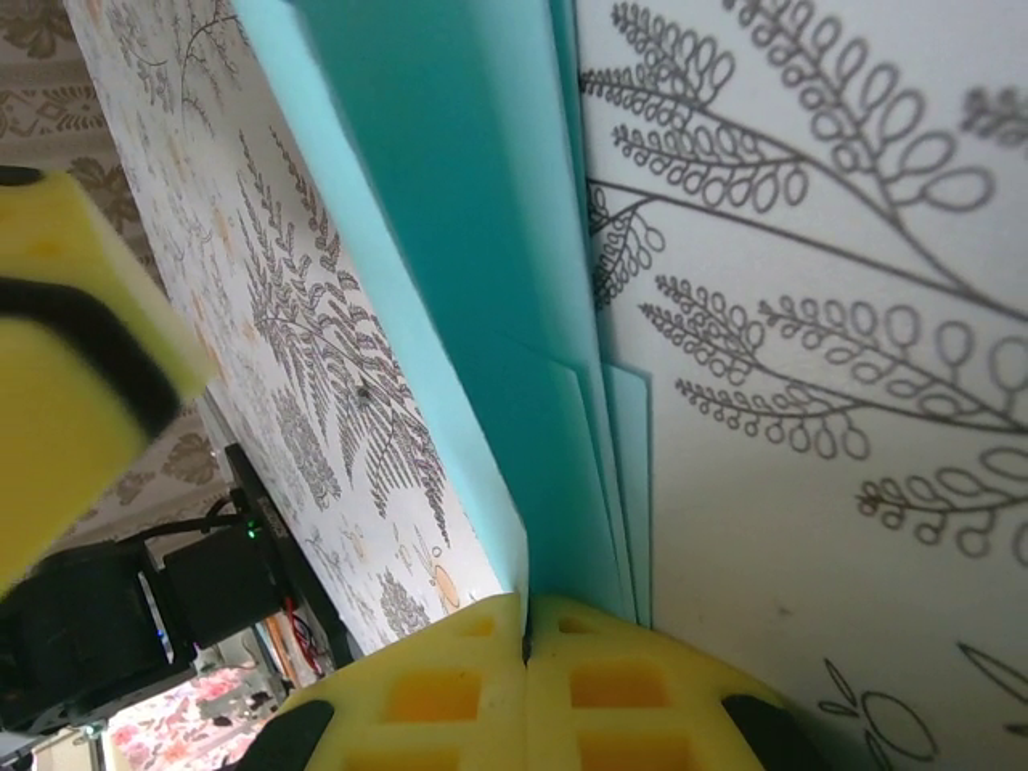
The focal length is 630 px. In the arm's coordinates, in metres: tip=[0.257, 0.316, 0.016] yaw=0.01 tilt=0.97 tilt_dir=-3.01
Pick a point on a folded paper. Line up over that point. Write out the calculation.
Folded paper: pixel (466, 273)
Going straight down, the gripper lands at: (562, 602)
Error right in the image: about -0.009 m
Error up in the image: about 0.052 m
Image right, in the arm's axes = (cos(yaw), sin(yaw)) = (cos(0.01), sin(0.01)) = (1.000, 0.010)
Image up, in the arm's axes = (-sin(yaw), cos(yaw)) = (-0.010, 1.000)
Move = error right * image right + error up * image up = -0.009 * (1.000, 0.010) + 0.052 * (-0.010, 1.000) = (-0.010, 0.052) m
New position = tip + move = (0.257, 0.316) + (-0.010, 0.052) = (0.247, 0.368) m
Length of the move = sqrt((-0.010)^2 + 0.052^2) = 0.053 m
Lined up before the move (within 0.02 m)? 0.053 >= 0.02, so no
